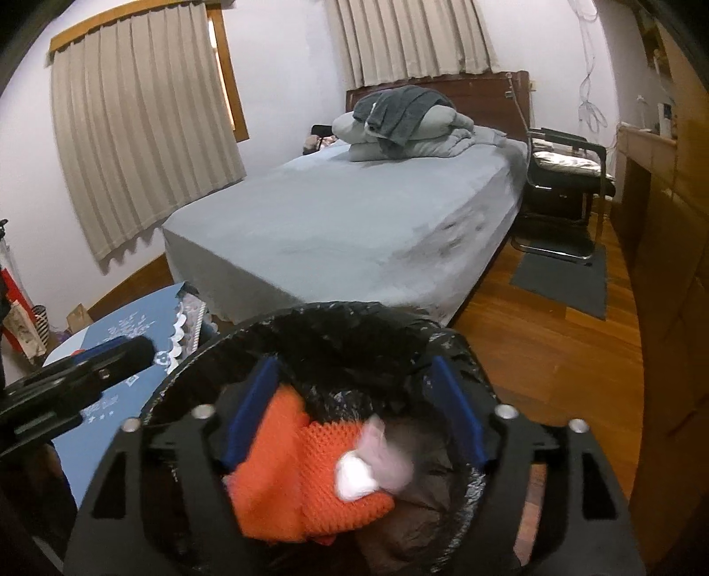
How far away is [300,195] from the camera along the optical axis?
3.275 feet

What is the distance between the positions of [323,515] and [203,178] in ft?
7.98

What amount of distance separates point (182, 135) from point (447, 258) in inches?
88.15

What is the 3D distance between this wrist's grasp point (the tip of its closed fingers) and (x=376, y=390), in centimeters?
20.8

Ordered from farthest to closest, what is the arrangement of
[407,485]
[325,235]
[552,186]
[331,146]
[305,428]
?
1. [331,146]
2. [552,186]
3. [325,235]
4. [305,428]
5. [407,485]

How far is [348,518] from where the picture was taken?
0.645 ft

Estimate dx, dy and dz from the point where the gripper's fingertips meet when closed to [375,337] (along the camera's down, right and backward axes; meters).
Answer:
(0.012, 0.019, -0.154)

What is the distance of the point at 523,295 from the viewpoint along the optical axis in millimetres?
955

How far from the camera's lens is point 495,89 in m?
1.39

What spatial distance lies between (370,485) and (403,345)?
0.14m

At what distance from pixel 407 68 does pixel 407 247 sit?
2154mm

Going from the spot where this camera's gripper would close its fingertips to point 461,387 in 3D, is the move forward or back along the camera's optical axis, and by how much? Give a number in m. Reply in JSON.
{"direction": "back", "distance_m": 0.036}

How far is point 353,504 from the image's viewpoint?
0.20 m

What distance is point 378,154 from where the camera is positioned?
1368mm

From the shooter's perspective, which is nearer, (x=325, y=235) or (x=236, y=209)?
(x=325, y=235)

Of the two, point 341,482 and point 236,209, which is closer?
point 341,482

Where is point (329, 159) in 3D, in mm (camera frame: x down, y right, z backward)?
(-918, -194, -1732)

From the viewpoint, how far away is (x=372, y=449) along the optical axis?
0.768ft

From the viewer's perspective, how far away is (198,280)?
46.72 inches

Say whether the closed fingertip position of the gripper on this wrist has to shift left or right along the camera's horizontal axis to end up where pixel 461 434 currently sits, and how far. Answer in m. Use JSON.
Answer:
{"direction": "right", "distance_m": 0.034}

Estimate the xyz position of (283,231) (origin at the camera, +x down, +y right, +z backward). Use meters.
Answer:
(-0.157, -0.194, -0.689)

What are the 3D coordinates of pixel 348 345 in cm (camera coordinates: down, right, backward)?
(6.2, -1.0, -31.1)

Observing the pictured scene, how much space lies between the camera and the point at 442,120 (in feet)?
3.58

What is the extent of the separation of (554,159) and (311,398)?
1.44m

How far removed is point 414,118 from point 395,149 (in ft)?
0.68

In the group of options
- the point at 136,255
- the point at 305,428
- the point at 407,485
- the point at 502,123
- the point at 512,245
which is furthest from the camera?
the point at 136,255

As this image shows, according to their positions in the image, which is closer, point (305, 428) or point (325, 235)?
point (305, 428)
